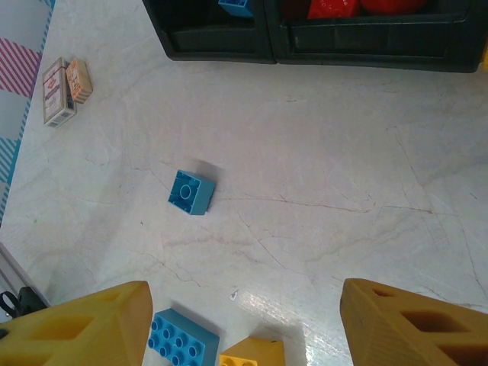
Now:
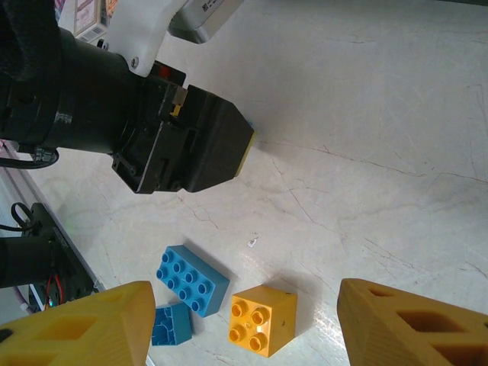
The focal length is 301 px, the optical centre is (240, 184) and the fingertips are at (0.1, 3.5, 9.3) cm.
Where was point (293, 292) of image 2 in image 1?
[278, 339]
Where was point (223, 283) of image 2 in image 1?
[213, 341]
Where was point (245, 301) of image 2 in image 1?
[231, 359]
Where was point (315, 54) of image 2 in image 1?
[258, 114]
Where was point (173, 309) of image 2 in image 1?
out of view
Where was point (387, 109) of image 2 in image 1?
[327, 156]
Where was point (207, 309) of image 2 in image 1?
out of view
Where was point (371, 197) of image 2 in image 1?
[329, 237]
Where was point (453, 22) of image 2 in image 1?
[363, 77]
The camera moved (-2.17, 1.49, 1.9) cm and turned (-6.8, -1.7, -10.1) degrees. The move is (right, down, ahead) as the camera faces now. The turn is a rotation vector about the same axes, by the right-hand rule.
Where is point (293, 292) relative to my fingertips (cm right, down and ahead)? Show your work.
In image 1: (278, 339)
Lens distortion: small
With the camera's turn undone = (278, 339) rotated by (6.8, 1.7, 10.1) degrees = (261, 301)
Shift in x = 261 - 293 = -32 px
Pixels from centre = 261 - 240 = 21 px
Depth = (focal length * move right - pixels from centre * move ahead) / shift = (301 * (-2.17) - 21 * 1.9) / (-32) = (-653.17 - 39.9) / (-32) = -693.07 / (-32) = 21.7 cm
Right of the camera = (x - centre x) * depth / focal length = (293 - 240) * 21.7 / 301 = 3.8 cm
Down from the camera = (y - centre y) * depth / focal length = (292 - 184) * 21.7 / 301 = 7.8 cm
Offset = (right, down, depth) - fingertips = (3.8, 7.8, 21.7) - (0.1, 3.5, 9.3) = (3.7, 4.3, 12.4) cm
Between the fingers? no
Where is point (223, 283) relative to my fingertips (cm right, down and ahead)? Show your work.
In image 1: (213, 341)
Lens distortion: small
With the camera's turn undone = (213, 341) rotated by (6.8, 1.7, 10.1) degrees = (200, 292)
Shift in x = 200 - 223 = -23 px
Pixels from centre = 200 - 240 = -40 px
Depth = (focal length * move right - pixels from centre * move ahead) / shift = (301 * (-2.17) - (-40) * 1.9) / (-23) = (-653.17 - (-76)) / (-23) = -577.17 / (-23) = 25.1 cm
Right of the camera = (x - centre x) * depth / focal length = (223 - 240) * 25.1 / 301 = -1.4 cm
Down from the camera = (y - centre y) * depth / focal length = (283 - 184) * 25.1 / 301 = 8.3 cm
Offset = (right, down, depth) - fingertips = (-1.4, 8.3, 25.1) - (0.1, 3.5, 9.3) = (-1.5, 4.8, 15.8) cm
Between the fingers? no
